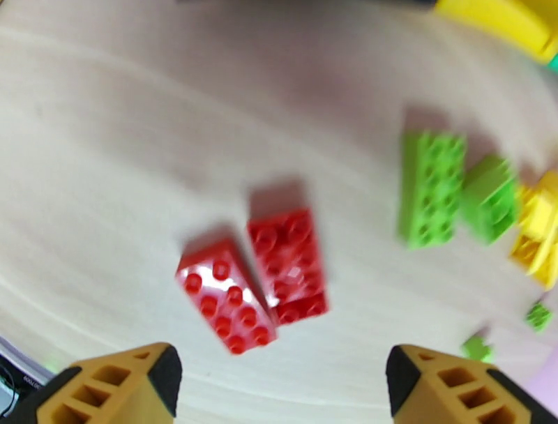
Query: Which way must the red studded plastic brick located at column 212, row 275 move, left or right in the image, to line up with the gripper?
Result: right
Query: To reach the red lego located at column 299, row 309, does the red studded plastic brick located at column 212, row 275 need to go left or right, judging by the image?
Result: right
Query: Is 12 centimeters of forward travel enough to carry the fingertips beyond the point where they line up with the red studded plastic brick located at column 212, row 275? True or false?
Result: true
